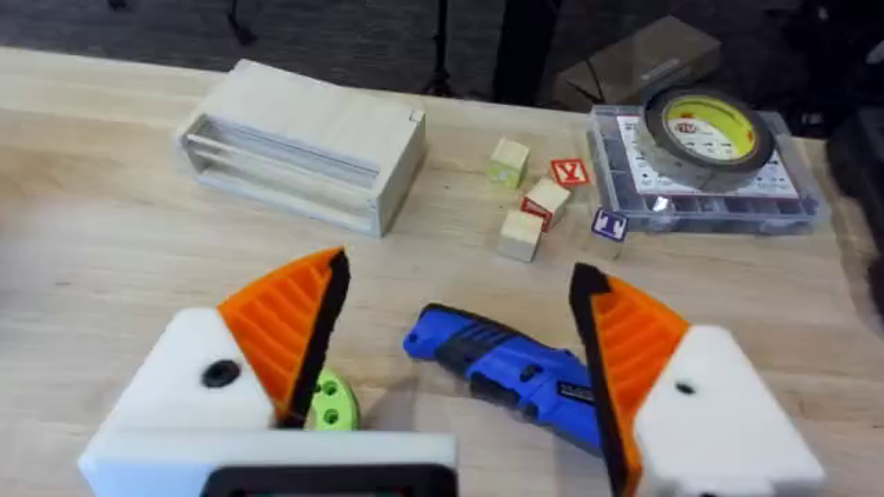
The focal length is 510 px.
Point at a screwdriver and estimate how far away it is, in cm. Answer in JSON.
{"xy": [511, 370], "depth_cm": 33.9}
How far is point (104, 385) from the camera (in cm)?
35.4
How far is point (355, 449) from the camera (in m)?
0.112
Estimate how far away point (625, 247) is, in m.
0.446
